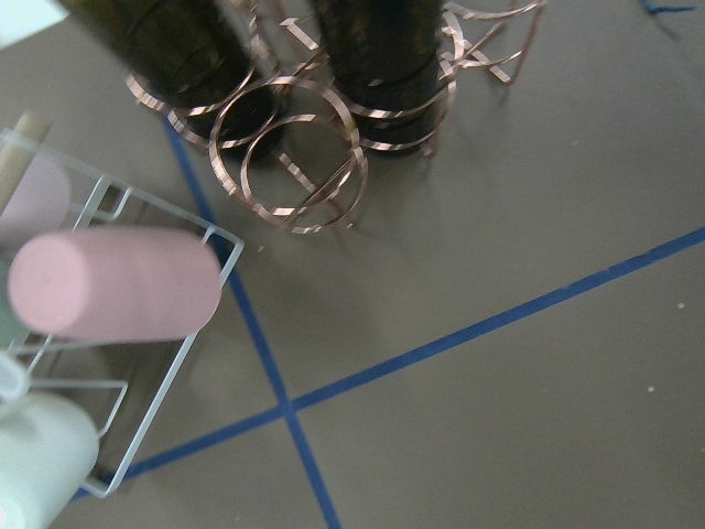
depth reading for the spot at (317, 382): 389 mm
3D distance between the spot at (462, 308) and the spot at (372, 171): 125 mm
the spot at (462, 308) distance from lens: 385 mm
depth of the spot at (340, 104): 345 mm
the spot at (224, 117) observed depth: 351 mm
